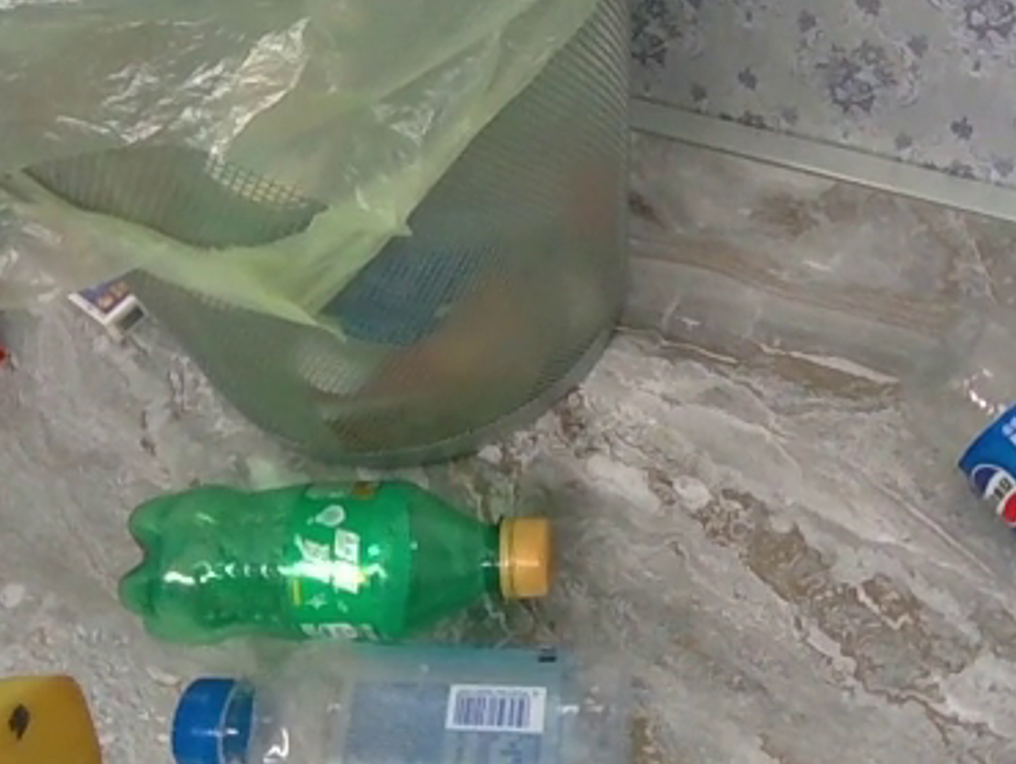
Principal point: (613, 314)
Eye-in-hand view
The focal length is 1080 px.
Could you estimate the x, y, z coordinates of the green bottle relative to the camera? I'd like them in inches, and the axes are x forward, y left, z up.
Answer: (15.3, 3.7, -3.5)
